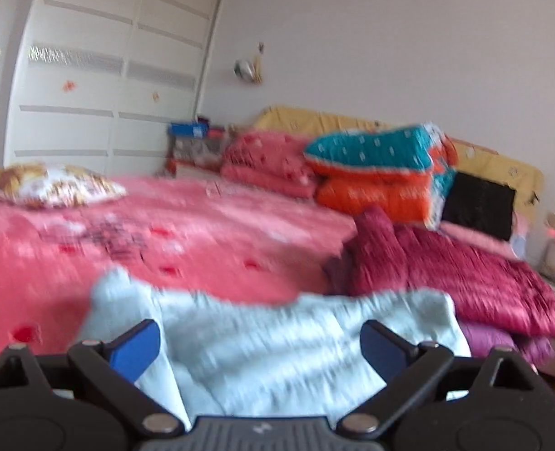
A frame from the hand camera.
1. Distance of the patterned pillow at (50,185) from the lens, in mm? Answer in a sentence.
The z-distance from the camera to the patterned pillow at (50,185) is 672 millimeters.
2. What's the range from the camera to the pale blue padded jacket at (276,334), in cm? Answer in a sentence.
In this image, the depth of the pale blue padded jacket at (276,334) is roughly 29.5 centimeters.
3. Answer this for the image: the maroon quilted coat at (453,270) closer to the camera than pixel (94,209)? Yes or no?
Yes
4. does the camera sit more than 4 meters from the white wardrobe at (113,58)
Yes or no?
No
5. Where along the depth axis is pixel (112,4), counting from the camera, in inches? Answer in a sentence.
From the lens, pixel (112,4) is about 68.9 inches away.
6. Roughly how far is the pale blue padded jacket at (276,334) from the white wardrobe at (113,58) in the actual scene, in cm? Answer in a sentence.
The segment joining the pale blue padded jacket at (276,334) and the white wardrobe at (113,58) has a length of 232.9 centimeters.
